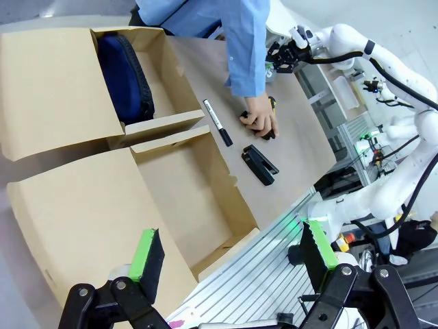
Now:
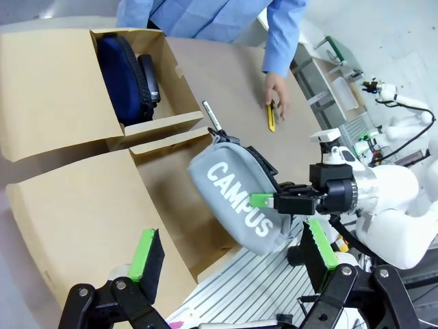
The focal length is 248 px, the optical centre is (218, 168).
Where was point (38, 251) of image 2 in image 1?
[39, 250]
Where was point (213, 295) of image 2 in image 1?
[214, 294]
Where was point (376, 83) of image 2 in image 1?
[376, 82]
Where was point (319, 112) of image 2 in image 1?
[320, 111]
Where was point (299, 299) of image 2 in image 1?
[300, 298]
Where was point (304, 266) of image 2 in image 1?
[304, 265]
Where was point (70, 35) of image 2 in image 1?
[71, 34]
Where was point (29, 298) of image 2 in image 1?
[30, 297]
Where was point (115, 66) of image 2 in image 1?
[115, 64]
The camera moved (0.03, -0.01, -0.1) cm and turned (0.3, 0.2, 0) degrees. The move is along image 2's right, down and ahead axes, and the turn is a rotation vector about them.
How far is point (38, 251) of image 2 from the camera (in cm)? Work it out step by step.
Same point in image 1: (39, 250)
Lens distortion: too large to triangulate
Depth by eye: about 21.3 cm
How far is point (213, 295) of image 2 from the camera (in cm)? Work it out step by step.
Same point in image 1: (214, 294)
Lens distortion: too large to triangulate
Depth by eye: about 62.3 cm
